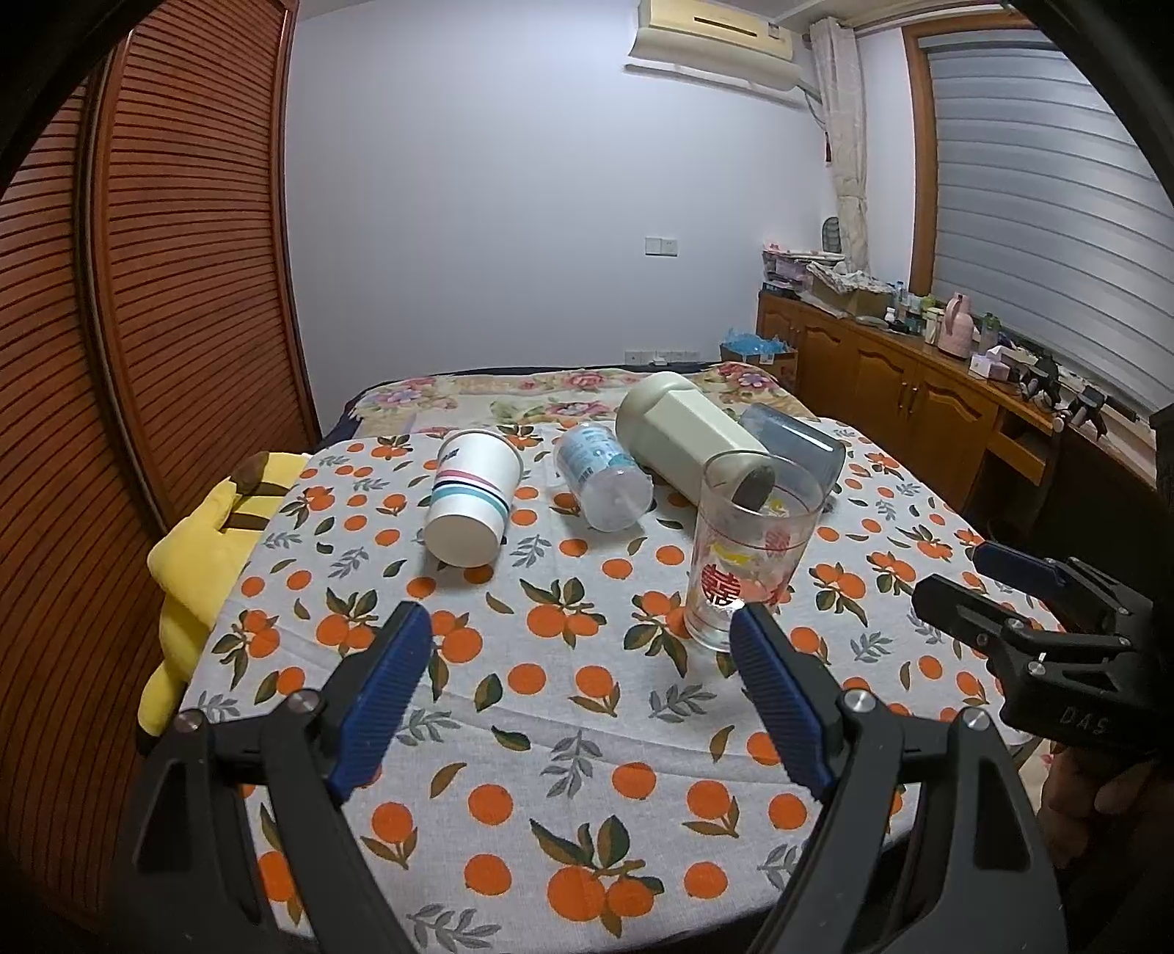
Estimate the camera's range to the yellow plush toy. No need to be exact.
15 in.
What width must the gripper clear to close on the striped paper cup? No need to be exact.
2 in.
What's the depth of the striped paper cup in this frame? No need to be exact.
11 in.
Report the point-to-point distance between the yellow plush toy seen at (197, 557) and the striped paper cup seen at (473, 505). No need to be exact.
15 in.
